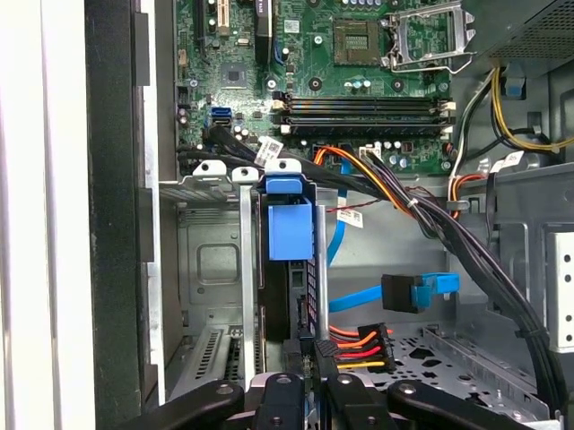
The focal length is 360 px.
Query: The blue data plug located at (417, 290) or point (413, 143), which one's closer?
Result: The blue data plug located at (417, 290)
Query: Tell me the distance from the viewpoint to point (305, 51). (in cm)
Result: 31.5 centimeters
Query: Do you see a power plug anywhere? True or false?
Result: True
